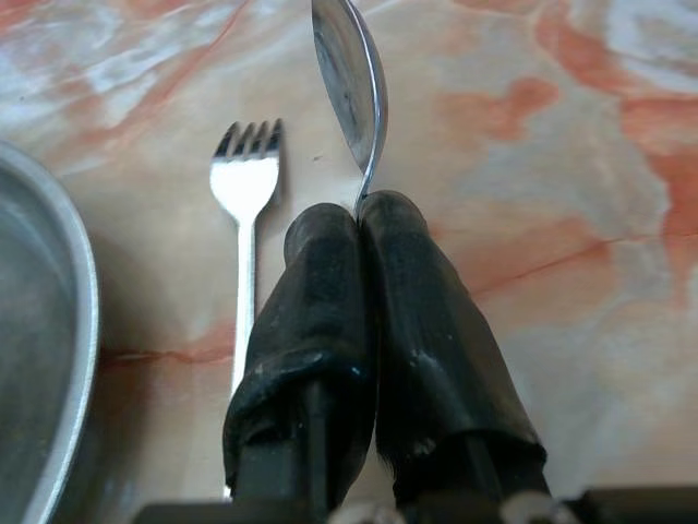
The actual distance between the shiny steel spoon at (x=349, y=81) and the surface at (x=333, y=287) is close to 0.086 m.
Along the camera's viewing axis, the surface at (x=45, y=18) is 0.268 m out.
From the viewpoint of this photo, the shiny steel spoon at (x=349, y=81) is 0.130 m away.
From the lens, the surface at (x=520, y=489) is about 0.063 m away.
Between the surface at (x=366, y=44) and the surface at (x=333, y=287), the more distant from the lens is the surface at (x=366, y=44).
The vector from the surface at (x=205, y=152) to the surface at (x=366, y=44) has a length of 0.082 m.
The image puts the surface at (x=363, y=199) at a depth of 0.106 m.
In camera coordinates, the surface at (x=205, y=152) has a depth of 0.168 m.
